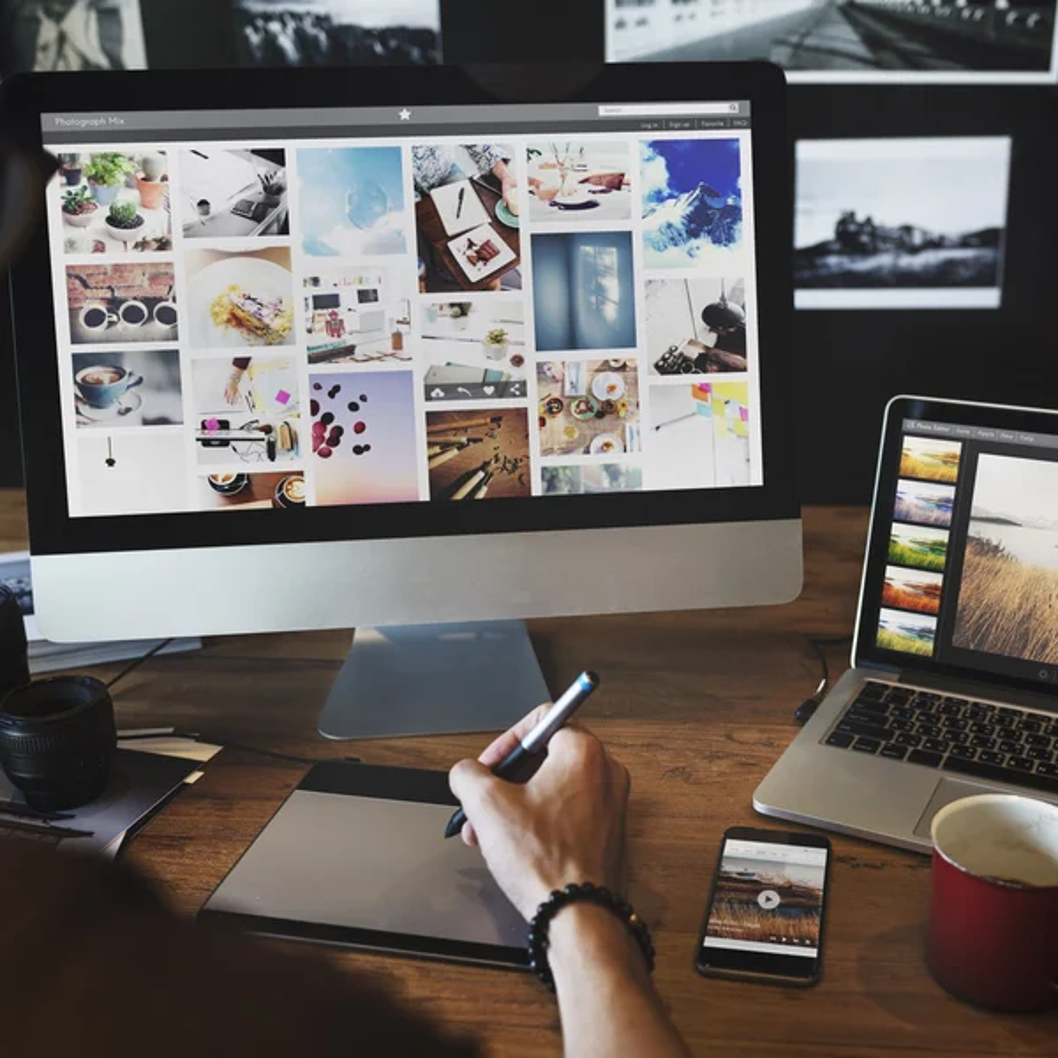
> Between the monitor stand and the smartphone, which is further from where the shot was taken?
the monitor stand
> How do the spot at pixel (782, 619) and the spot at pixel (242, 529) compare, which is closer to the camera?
the spot at pixel (242, 529)
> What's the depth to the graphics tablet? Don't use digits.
one hundred nineteen centimetres
